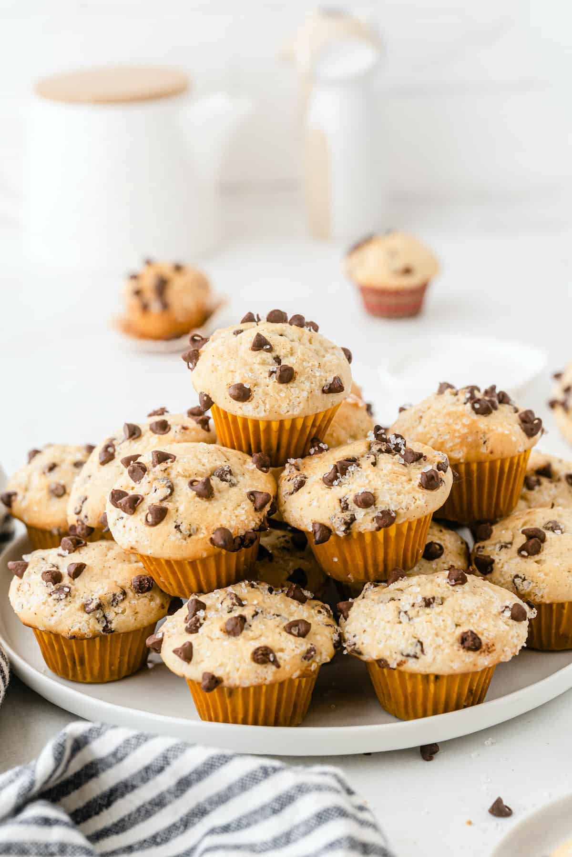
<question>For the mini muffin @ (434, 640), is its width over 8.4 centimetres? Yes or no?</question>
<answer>No</answer>
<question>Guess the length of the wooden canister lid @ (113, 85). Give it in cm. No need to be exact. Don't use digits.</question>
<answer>Eight centimetres</answer>
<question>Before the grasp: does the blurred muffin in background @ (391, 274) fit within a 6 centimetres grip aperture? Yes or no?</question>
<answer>Yes</answer>
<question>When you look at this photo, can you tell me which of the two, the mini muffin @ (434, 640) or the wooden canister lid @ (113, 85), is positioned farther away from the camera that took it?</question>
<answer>The wooden canister lid</answer>
